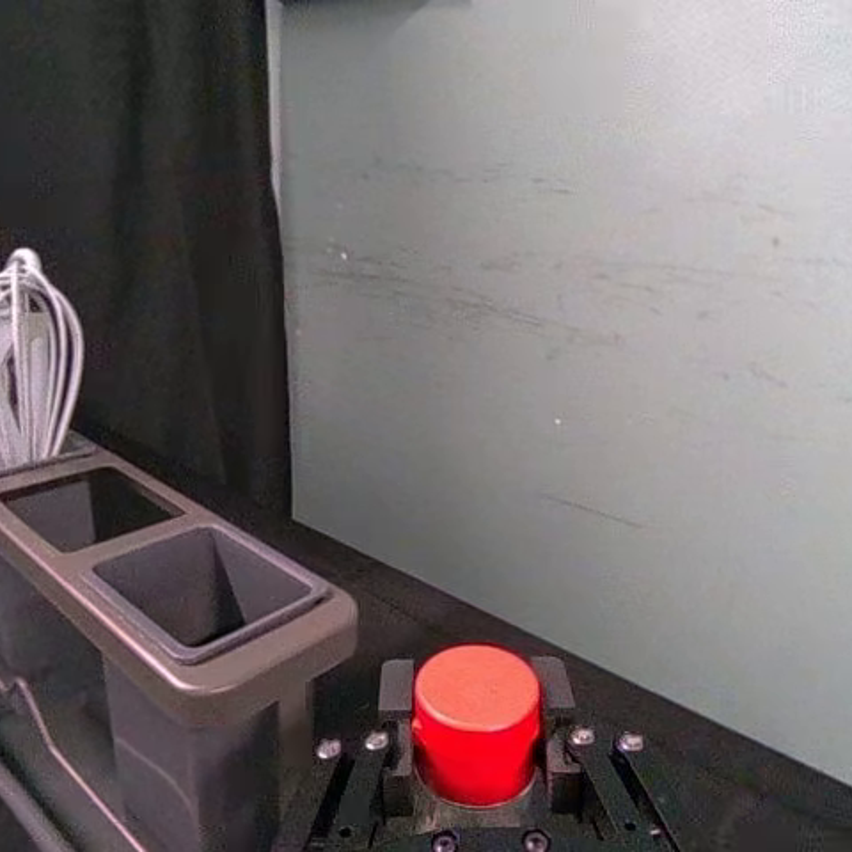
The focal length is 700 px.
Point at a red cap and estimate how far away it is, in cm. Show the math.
Position in the image: (474, 691)
Edge pixels: (412, 725), (538, 725)
Size in pixels = 538 - 412 = 126 px
True size: about 2.5 cm
Distance = focal length * true size / size in pixels = 700 * 2.5 / 126 = 13.9 cm
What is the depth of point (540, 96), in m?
0.68
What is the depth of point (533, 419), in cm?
77.5
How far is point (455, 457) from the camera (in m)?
0.86
